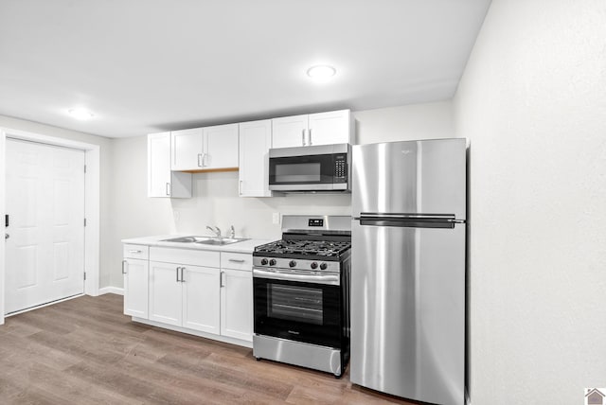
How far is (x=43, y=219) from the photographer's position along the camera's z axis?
3.93 m

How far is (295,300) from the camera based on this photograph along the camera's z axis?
2557 mm

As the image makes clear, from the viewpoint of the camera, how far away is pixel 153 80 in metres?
2.44

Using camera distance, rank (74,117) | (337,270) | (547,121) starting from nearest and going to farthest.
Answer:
(547,121) < (337,270) < (74,117)

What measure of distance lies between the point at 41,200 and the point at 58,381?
263 cm

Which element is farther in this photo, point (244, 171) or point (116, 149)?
point (116, 149)

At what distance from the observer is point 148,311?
3346 mm

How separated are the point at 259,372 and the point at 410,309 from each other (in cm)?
136

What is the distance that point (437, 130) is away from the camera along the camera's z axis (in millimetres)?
2936

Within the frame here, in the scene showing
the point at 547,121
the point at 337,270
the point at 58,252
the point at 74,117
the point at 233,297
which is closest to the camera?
the point at 547,121

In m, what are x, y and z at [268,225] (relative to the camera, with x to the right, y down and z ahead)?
(-0.42, 0.28, 3.56)

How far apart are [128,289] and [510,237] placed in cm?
378

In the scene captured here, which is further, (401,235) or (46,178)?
(46,178)

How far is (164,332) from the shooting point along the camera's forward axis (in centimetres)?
325

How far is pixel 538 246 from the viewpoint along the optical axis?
97 cm

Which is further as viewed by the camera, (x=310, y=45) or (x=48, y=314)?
(x=48, y=314)

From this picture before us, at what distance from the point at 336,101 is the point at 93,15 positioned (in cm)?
196

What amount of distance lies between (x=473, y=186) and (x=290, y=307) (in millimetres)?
1712

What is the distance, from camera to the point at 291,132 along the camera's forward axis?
3.06 metres

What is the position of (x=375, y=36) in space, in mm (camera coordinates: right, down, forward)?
(433, -994, 1771)

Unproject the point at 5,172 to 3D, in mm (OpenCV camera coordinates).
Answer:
(-3509, -351, 3488)

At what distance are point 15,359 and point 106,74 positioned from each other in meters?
2.64

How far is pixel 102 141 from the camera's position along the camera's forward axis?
452cm
